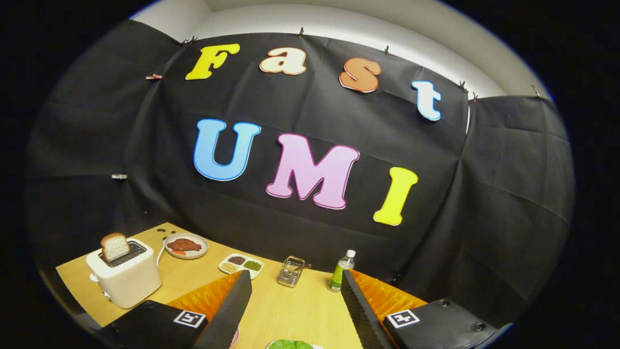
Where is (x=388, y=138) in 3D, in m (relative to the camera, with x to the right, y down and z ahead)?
(0.340, -0.186, 0.770)

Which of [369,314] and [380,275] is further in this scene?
[380,275]

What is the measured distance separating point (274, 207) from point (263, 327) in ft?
1.80

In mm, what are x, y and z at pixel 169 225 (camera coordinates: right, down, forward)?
(-753, 287, 783)

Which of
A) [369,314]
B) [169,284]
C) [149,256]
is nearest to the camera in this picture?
[369,314]

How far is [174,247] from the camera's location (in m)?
0.58

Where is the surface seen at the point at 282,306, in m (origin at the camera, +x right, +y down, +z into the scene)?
(-0.082, 0.469, 0.457)

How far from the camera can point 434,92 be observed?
2.446 ft

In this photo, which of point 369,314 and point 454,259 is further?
point 454,259

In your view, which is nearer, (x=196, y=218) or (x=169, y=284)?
(x=169, y=284)

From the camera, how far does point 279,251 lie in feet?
2.63

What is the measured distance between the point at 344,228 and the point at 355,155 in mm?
361

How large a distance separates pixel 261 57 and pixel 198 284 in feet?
3.73

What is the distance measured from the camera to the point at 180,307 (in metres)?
0.06

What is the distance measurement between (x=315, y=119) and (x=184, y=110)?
0.67 meters

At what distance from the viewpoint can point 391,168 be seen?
0.78m

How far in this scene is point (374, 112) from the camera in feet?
2.51

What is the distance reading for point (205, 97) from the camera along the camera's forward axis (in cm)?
77.6

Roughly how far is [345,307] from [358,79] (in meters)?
1.05

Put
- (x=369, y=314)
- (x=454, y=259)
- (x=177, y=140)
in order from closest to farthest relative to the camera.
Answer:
(x=369, y=314) → (x=454, y=259) → (x=177, y=140)

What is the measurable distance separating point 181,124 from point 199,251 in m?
0.71

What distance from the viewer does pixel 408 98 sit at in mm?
757

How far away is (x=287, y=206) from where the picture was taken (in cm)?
79.2
